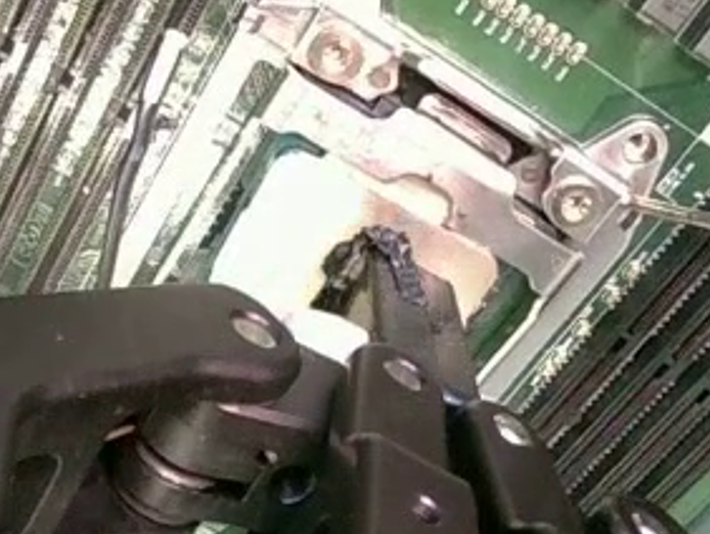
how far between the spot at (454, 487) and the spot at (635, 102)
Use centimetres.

9.0 centimetres

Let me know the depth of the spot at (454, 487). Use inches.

4.0 inches

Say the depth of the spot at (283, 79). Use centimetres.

16.4 centimetres

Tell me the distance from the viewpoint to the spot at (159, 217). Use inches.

6.9 inches

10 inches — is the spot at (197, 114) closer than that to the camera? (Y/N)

Y

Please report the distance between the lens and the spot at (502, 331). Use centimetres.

18.2 centimetres

